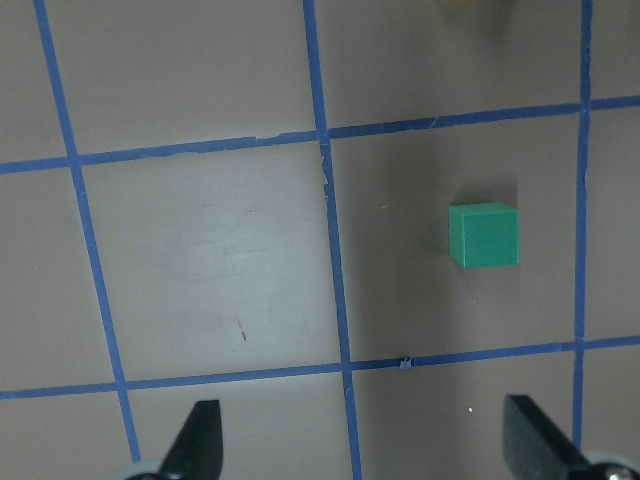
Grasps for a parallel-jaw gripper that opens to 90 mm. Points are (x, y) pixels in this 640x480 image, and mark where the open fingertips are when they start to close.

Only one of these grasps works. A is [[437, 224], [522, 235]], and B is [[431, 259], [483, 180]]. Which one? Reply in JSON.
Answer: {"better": "A", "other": "slips"}

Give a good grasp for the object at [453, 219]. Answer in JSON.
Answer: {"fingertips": [[457, 274], [503, 190]]}

